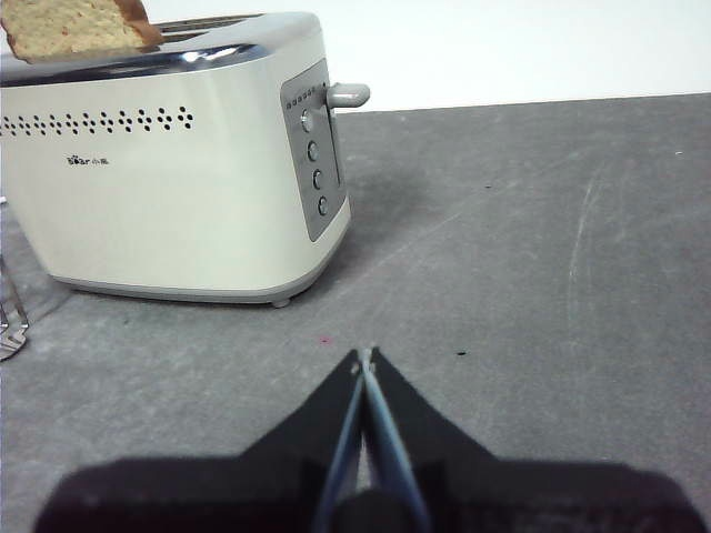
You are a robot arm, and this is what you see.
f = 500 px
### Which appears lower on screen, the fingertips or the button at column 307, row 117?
the fingertips

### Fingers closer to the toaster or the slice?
the toaster

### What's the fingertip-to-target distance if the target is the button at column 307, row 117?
roughly 24.8 centimetres

